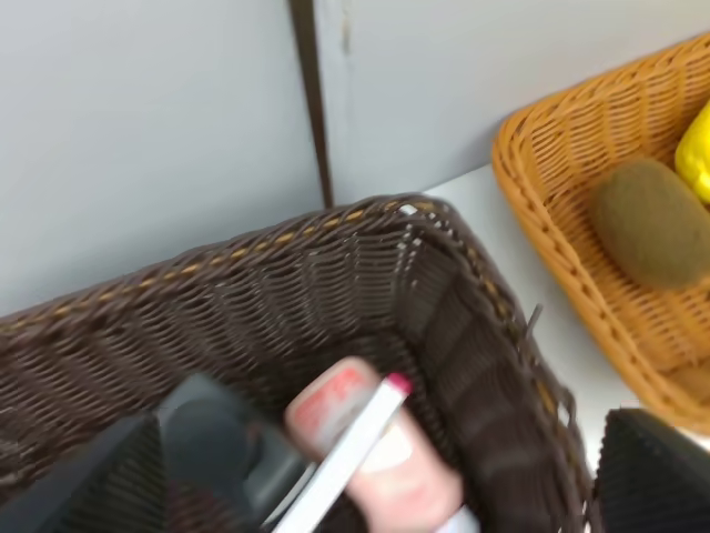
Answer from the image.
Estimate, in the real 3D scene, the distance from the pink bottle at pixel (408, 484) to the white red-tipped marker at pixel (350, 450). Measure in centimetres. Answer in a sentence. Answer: It's about 3.4 cm.
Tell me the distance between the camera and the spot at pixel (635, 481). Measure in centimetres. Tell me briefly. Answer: Around 10.1 cm.
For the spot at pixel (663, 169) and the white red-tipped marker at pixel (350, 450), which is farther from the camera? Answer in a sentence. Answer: That would be the spot at pixel (663, 169).
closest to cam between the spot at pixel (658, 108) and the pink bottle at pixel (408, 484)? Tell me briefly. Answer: The pink bottle at pixel (408, 484).
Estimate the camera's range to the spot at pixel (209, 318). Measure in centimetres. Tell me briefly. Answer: Roughly 34.2 cm.
